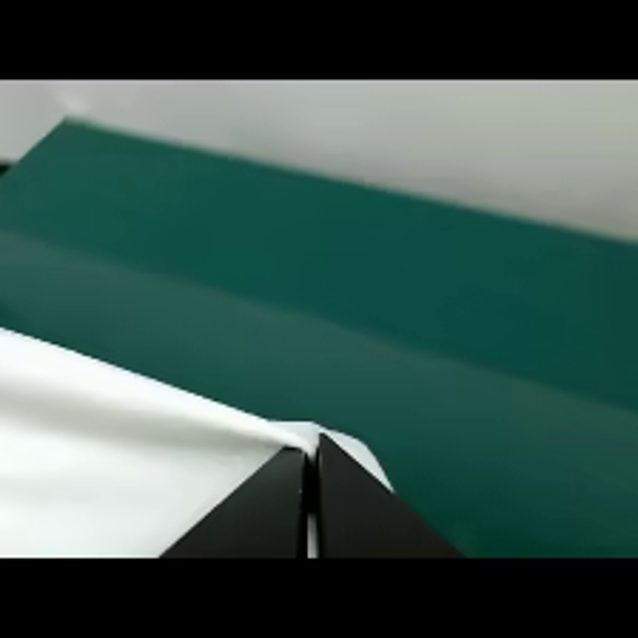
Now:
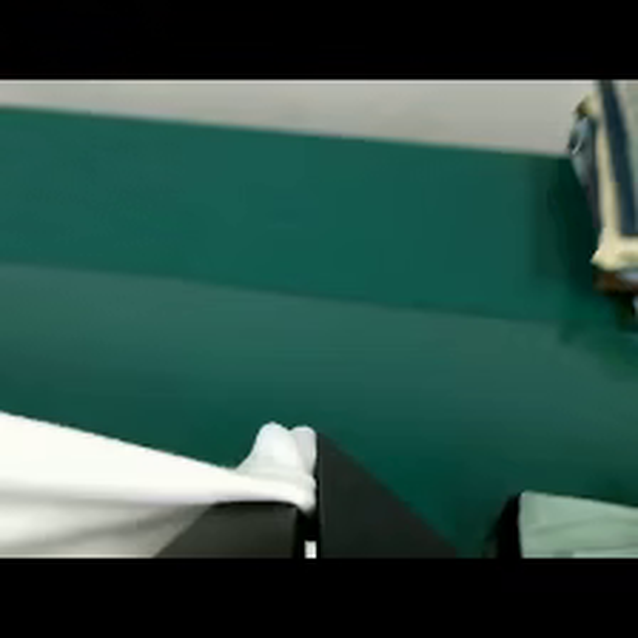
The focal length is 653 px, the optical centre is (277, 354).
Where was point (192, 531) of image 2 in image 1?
on the gripper
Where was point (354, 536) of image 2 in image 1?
on the gripper
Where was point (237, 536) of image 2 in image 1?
on the gripper
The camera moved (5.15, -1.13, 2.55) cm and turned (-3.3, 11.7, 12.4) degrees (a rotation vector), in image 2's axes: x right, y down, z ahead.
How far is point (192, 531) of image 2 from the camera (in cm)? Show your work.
In image 1: it moves with the camera, so can't triangulate
Depth ≈ 11.3 cm
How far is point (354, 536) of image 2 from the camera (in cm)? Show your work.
In image 1: it moves with the camera, so can't triangulate
Depth ≈ 11.0 cm
